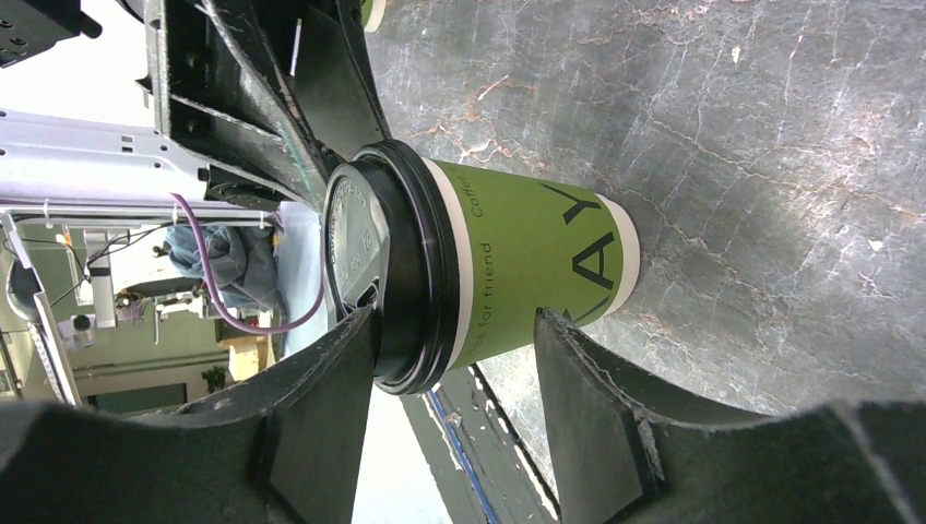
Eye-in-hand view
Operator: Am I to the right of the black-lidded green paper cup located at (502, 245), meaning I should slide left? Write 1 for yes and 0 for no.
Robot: 0
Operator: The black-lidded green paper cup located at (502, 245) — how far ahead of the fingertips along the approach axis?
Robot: 21 mm
